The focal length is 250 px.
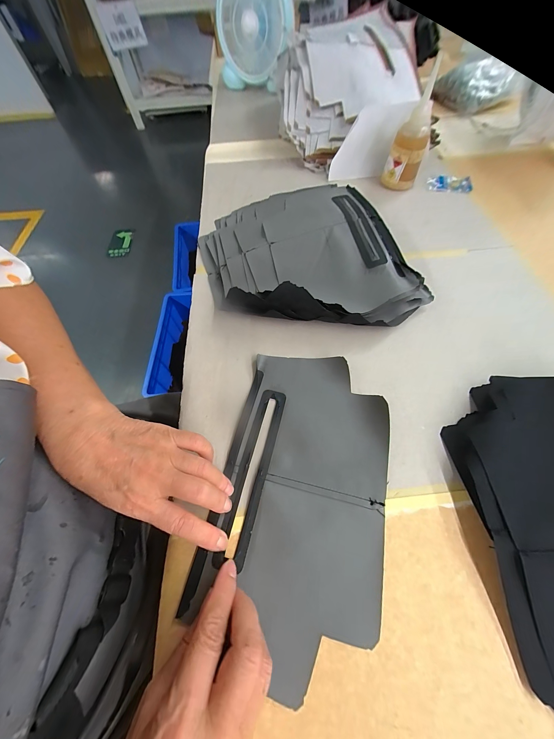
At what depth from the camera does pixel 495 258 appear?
411 mm

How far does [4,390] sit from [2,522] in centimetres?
8.3

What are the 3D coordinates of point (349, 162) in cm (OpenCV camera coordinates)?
(15.1, -43.4, 53.3)

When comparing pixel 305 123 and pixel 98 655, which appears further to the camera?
pixel 305 123

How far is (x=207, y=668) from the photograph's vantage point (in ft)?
0.53

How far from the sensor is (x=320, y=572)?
22.8 cm

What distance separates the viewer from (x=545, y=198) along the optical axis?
0.49 metres

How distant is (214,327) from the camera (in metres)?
0.36

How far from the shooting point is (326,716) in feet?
0.61

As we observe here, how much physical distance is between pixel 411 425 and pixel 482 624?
16.7 centimetres

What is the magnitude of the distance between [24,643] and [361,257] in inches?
17.88

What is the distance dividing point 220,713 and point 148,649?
0.16 m

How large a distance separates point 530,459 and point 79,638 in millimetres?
408

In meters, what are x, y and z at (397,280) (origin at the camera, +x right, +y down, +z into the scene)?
(0.155, -0.115, 0.329)

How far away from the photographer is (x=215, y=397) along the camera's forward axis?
0.31 metres

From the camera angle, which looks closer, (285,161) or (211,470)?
(211,470)

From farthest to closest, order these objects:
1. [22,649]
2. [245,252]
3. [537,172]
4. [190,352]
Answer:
[537,172]
[245,252]
[190,352]
[22,649]

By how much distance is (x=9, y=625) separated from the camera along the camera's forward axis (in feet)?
0.50

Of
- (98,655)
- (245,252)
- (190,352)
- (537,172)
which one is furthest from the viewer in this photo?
(537,172)

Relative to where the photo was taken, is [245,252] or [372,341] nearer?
[372,341]

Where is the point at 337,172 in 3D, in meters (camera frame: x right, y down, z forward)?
(0.130, -0.427, 0.552)

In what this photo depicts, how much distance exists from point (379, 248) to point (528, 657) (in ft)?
1.38

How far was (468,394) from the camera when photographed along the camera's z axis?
306 millimetres
